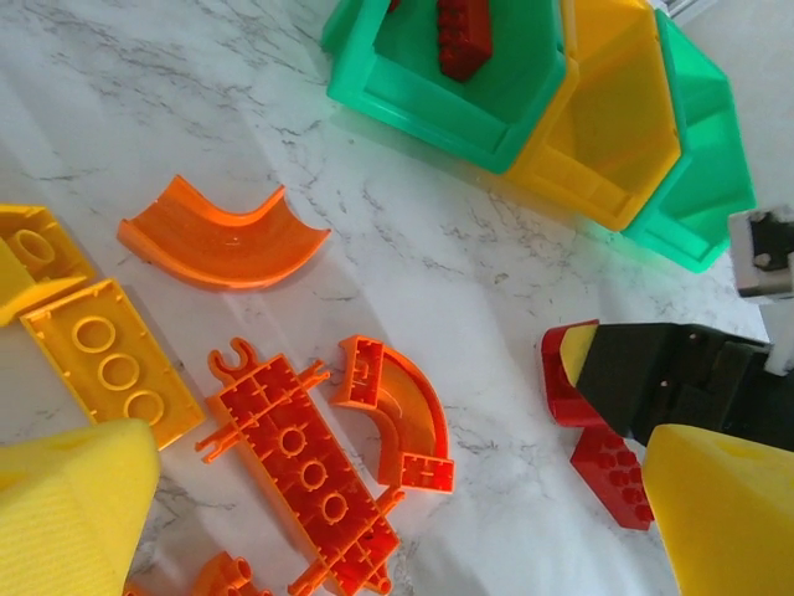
Which way would a fan aimed from the orange curved lego seen at (216,248) at the small yellow block seen at (94,338) push the air, right or left as seen by the camera?
Answer:
left
Someone directly behind the camera, looking where it looks, wants to face the orange curved lego seen at (216,248). Should they turn right or left?
Answer:
left
If a hook dragged the small yellow block seen at (94,338) horizontally until it lined up with the picture's centre, would it move left or right?
Answer:
right
